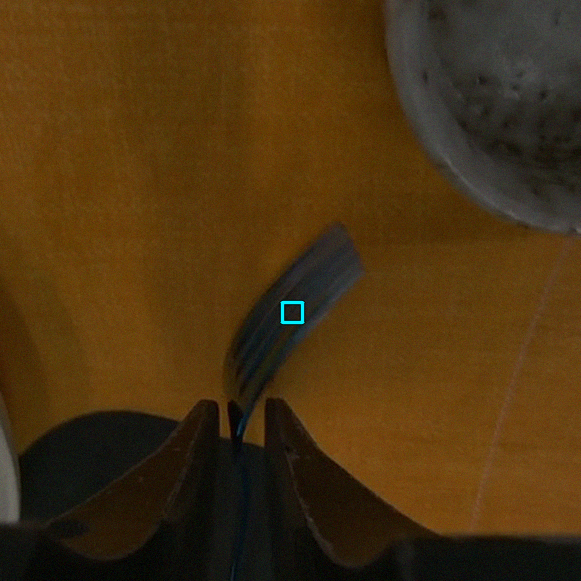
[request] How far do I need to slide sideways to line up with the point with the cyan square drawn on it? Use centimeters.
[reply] 1.3 cm right
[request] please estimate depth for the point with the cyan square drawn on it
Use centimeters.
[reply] 14.6 cm
